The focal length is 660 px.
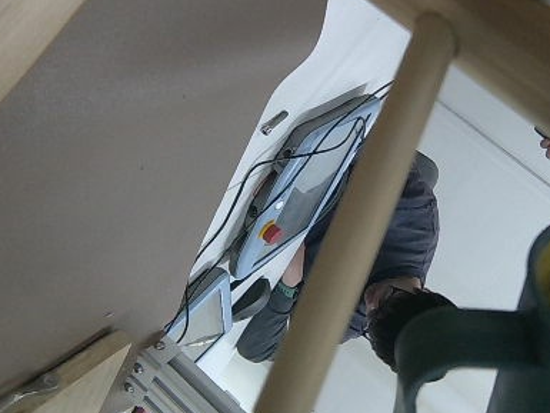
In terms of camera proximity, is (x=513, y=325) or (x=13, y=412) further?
(x=13, y=412)

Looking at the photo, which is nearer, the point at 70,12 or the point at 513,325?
the point at 513,325

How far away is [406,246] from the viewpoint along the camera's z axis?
5.227 ft

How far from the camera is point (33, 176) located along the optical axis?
29.3cm

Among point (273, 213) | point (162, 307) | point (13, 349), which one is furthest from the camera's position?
point (273, 213)

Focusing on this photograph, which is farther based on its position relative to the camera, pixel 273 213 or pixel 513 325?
pixel 273 213

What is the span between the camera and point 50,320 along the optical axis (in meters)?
0.412

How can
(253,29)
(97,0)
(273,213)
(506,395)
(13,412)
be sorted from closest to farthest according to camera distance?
1. (506,395)
2. (97,0)
3. (253,29)
4. (13,412)
5. (273,213)

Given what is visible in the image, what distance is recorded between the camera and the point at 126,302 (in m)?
0.493

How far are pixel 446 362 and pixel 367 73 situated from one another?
0.863 metres

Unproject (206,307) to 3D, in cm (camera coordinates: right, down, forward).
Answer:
(-10.0, 15.0, 101.0)

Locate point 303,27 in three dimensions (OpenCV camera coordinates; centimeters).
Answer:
(1.7, -10.7, 39.4)

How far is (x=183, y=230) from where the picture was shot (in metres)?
0.481

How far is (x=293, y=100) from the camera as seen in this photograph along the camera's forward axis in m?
0.793

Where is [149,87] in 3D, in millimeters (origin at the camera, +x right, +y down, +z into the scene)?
(-58, -55, 314)

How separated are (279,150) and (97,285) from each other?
0.474 metres

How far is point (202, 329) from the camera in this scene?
1075 mm

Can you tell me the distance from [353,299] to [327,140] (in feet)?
2.609

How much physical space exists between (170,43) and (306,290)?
0.695 ft

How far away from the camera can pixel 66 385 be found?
0.461m

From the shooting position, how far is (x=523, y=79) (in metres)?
0.121

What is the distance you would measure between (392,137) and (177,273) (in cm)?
42.6

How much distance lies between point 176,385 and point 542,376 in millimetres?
490
